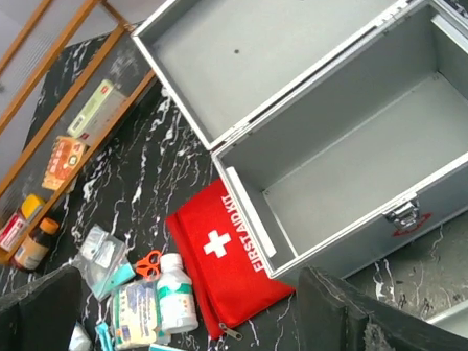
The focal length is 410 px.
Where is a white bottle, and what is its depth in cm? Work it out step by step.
Pixel: (173, 285)
Edge pixels: (169, 254), (181, 332)
Size in the image = √((181 - 169)² + (332 - 254)²) = 79 px
True size ≈ 10.2 cm
Distance = focal length × true size / size in the image = 410 × 10.2 / 79 = 52.9 cm
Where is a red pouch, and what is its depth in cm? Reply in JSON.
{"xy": [234, 289], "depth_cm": 49.0}
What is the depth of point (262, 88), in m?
0.454
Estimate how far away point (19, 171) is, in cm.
84.3
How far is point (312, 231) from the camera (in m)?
0.481
